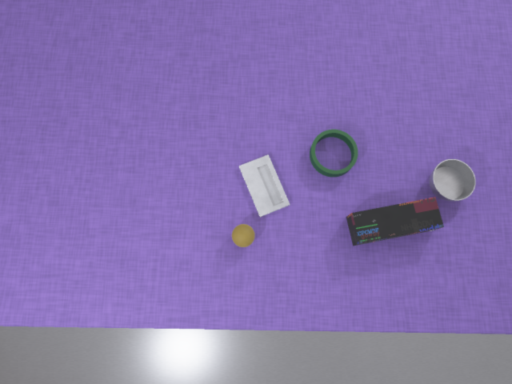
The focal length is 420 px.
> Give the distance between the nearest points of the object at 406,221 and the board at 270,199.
~11.0 cm
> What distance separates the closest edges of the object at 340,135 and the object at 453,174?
~14.5 cm
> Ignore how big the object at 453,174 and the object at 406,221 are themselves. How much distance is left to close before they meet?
~1.9 cm
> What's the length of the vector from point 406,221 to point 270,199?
~25.1 cm
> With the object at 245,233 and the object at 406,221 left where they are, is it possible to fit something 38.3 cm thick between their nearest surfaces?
no
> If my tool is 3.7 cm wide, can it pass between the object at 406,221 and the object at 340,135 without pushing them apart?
yes
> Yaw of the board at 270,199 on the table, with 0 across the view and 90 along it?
~68 degrees
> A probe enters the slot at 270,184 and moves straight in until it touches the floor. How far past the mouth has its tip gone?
~0.5 cm
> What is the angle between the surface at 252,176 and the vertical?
~90 degrees
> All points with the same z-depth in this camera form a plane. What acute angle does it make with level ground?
~13 degrees
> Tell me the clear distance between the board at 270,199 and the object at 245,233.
~3.0 cm
